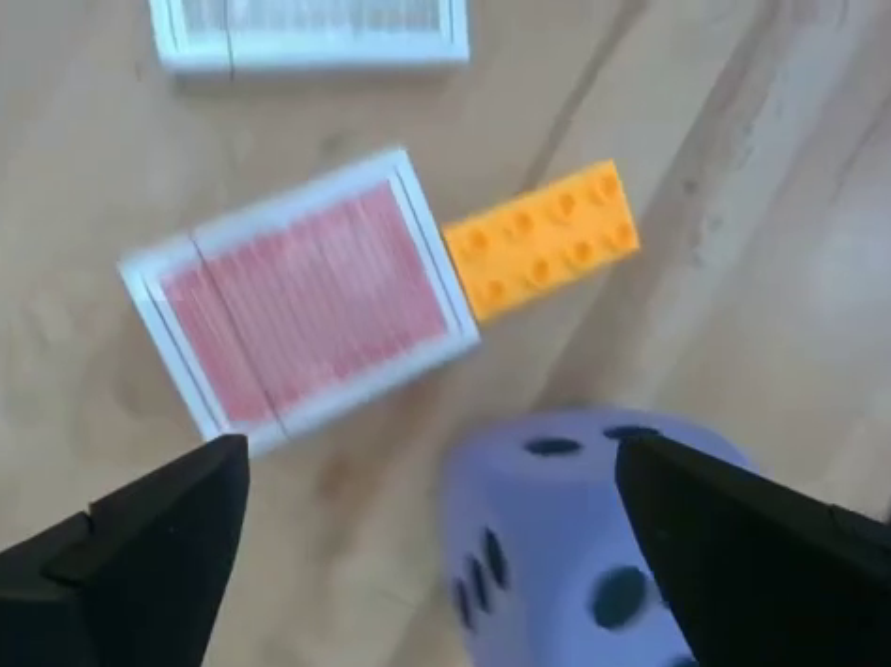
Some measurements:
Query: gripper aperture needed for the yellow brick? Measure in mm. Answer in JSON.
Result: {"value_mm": 32}
